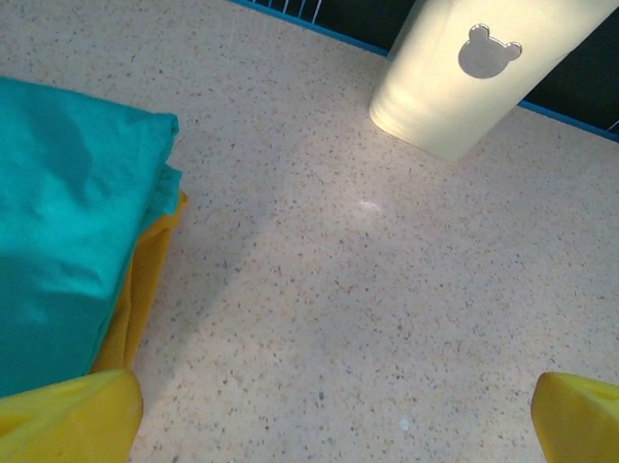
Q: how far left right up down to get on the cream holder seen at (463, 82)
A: 0.113 meters right, 0.041 meters up
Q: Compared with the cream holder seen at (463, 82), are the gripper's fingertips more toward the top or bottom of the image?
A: bottom
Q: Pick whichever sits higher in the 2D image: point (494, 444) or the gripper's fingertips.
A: the gripper's fingertips
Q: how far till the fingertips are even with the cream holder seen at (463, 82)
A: 0.317 meters
